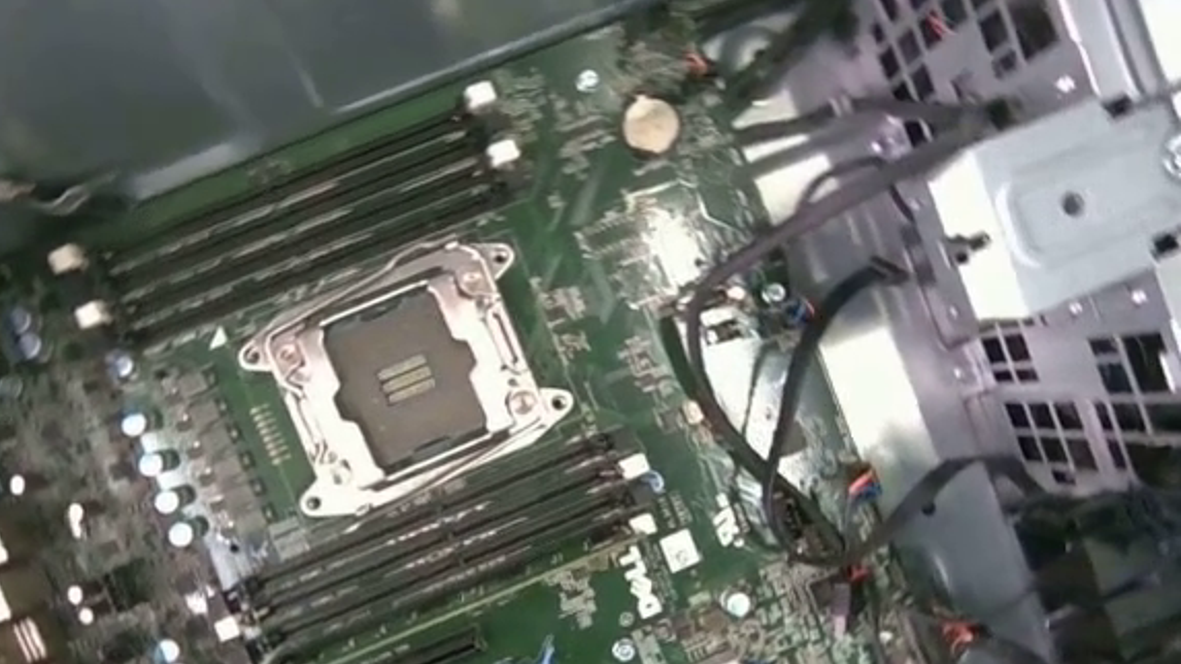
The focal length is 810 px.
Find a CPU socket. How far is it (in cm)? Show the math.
Pixel: (400, 370)
Edge pixels: (296, 422), (513, 332)
Span in the image = √((513 - 296)² + (422 - 332)²) = 235 px
Actual span ≈ 8.2 cm
Distance from the camera = focal length · actual span / span in the image = 810 · 8.2 / 235 = 28.3 cm
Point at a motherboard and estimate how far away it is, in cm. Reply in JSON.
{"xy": [336, 427], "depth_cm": 28.2}
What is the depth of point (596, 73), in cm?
28.9
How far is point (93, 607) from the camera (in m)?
0.284
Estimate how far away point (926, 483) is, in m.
0.280
